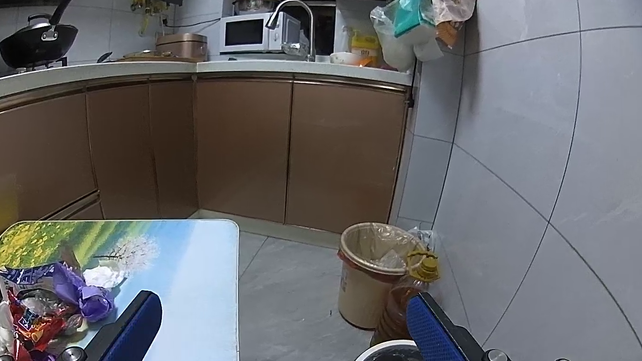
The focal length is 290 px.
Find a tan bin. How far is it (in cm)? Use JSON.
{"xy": [373, 252], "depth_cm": 94.0}
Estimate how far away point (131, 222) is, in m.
0.520
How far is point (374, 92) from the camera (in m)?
0.974
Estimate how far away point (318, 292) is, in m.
1.040
